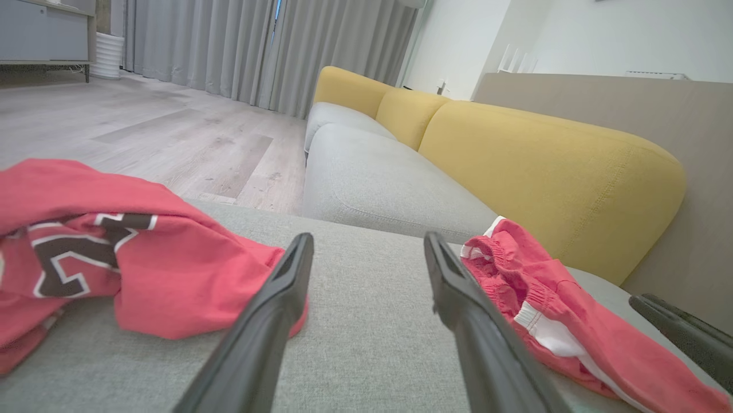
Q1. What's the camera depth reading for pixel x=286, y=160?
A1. 180 cm.

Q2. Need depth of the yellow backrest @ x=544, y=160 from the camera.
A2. 82 cm.

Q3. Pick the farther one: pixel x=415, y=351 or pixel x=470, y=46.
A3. Pixel x=470, y=46.

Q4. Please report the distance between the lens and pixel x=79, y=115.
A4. 143 cm.

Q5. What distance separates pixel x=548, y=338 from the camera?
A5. 23 cm.

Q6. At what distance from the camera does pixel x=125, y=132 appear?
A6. 142 cm.

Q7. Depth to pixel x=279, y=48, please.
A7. 305 cm.

